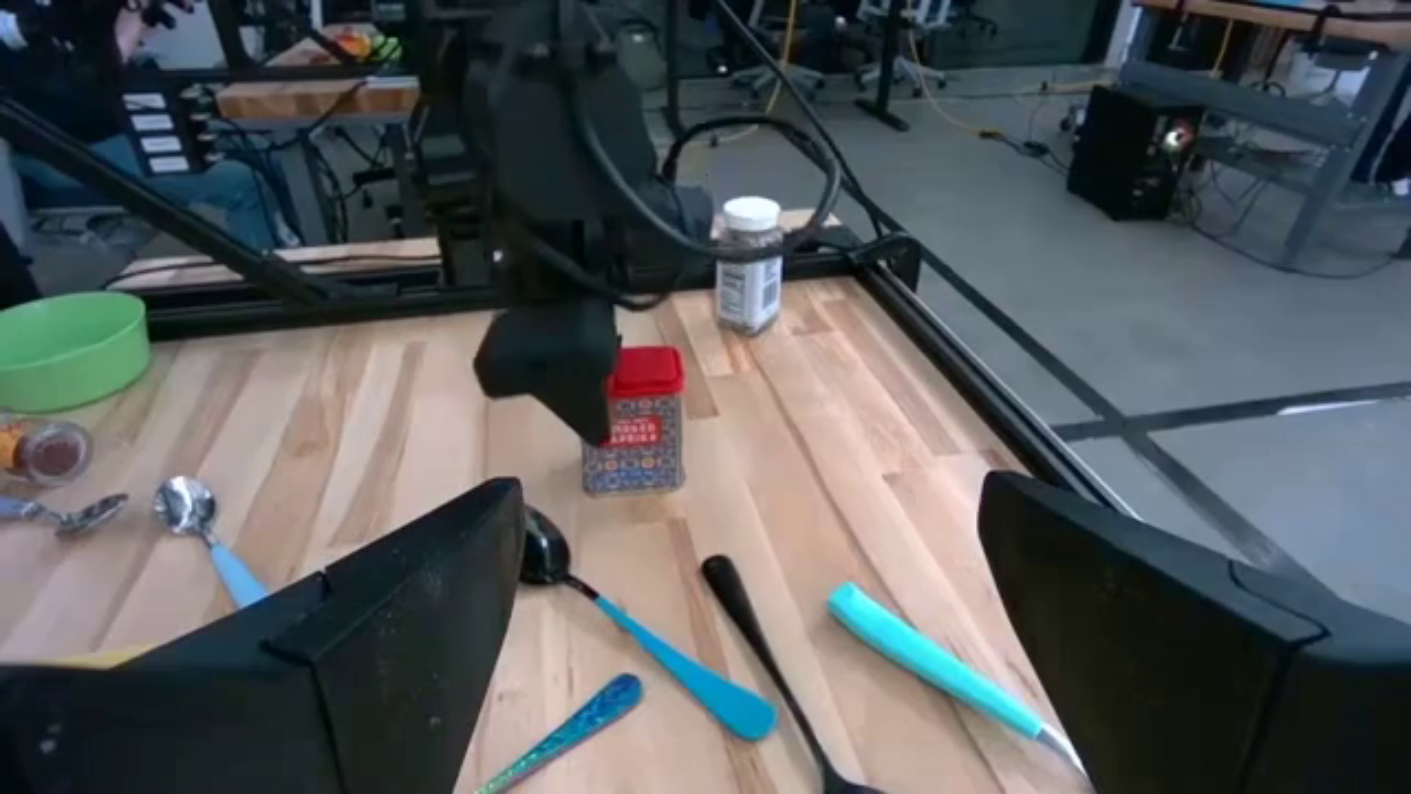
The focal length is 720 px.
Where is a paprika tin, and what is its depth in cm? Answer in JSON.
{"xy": [633, 464], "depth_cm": 44.1}
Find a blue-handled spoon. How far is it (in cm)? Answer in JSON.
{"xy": [741, 709], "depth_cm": 32.8}
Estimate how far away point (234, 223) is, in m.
1.458
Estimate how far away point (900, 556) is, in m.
0.409
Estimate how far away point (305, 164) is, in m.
1.555
